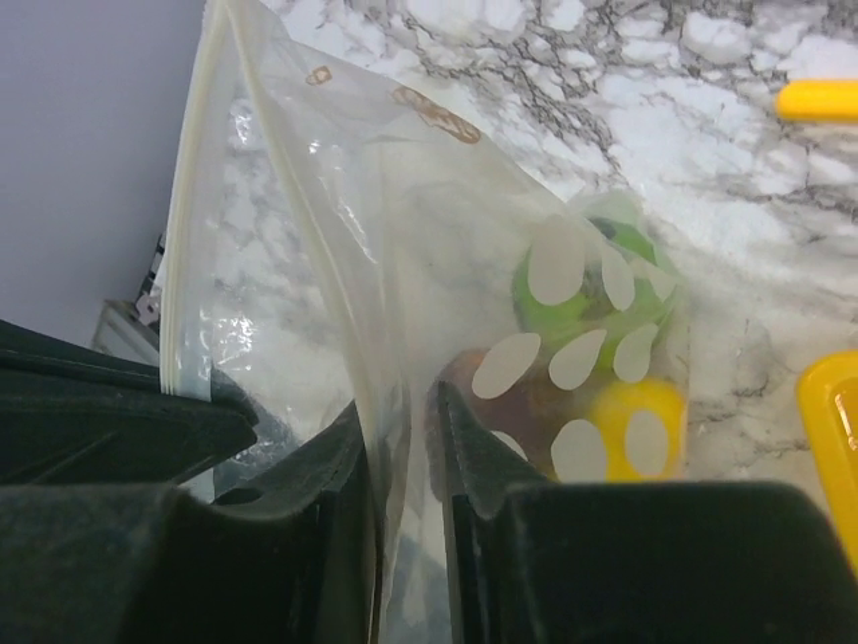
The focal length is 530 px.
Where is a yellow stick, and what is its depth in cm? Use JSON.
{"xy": [818, 97], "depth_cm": 25.2}
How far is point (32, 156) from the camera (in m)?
0.45
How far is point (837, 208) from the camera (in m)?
0.26
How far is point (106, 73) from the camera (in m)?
0.46
